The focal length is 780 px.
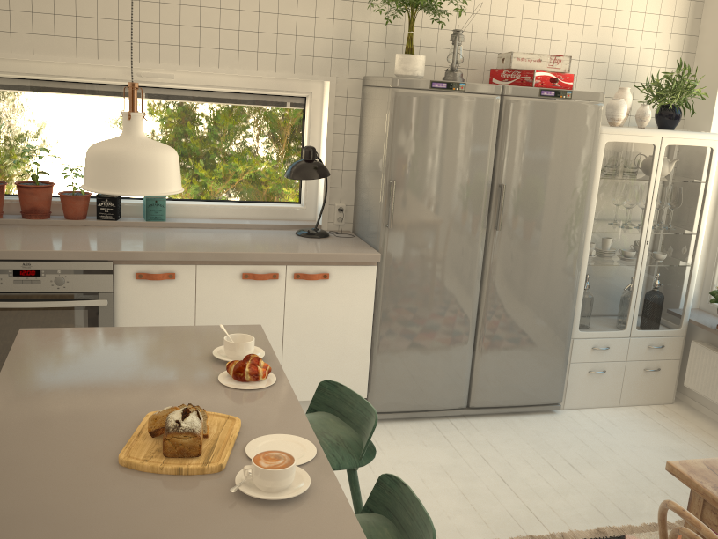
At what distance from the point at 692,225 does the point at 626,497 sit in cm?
168

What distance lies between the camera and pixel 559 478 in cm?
363

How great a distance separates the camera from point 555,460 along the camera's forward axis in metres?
3.81

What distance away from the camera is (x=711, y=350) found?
434 cm

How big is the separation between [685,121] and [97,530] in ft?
14.1

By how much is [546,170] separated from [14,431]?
9.57ft

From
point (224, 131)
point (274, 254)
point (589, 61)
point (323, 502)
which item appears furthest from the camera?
point (589, 61)

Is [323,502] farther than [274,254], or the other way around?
[274,254]

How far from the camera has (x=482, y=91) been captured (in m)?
3.80

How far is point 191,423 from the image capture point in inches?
68.5

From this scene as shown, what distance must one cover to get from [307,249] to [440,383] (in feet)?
3.41

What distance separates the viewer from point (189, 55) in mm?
3885

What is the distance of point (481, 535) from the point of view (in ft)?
10.2

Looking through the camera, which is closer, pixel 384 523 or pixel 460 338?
pixel 384 523

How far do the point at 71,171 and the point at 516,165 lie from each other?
2261 millimetres

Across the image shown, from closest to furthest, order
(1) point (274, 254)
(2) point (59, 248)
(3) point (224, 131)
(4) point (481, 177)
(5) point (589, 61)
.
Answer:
(2) point (59, 248) < (1) point (274, 254) < (4) point (481, 177) < (3) point (224, 131) < (5) point (589, 61)

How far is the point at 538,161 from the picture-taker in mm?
3955

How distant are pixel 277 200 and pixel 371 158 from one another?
2.19ft

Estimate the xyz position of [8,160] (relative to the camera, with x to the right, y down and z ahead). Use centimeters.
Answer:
(-170, -53, 380)

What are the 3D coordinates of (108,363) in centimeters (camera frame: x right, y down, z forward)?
(-74, 28, 230)

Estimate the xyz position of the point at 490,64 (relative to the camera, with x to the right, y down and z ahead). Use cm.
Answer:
(72, -113, 432)

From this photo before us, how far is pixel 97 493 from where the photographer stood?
1590mm

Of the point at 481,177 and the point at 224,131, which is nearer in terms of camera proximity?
the point at 481,177
